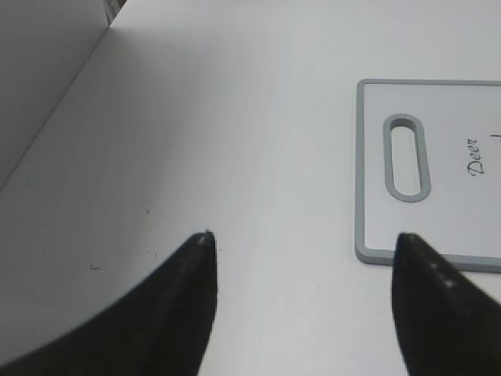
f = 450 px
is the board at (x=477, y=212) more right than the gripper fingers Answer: yes
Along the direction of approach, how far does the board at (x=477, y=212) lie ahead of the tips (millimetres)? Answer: 253 millimetres
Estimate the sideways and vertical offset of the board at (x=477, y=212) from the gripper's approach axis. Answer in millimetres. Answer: 156 millimetres to the right / 121 millimetres down
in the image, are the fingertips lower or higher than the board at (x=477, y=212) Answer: lower
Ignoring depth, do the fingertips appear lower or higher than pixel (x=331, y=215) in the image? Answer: lower
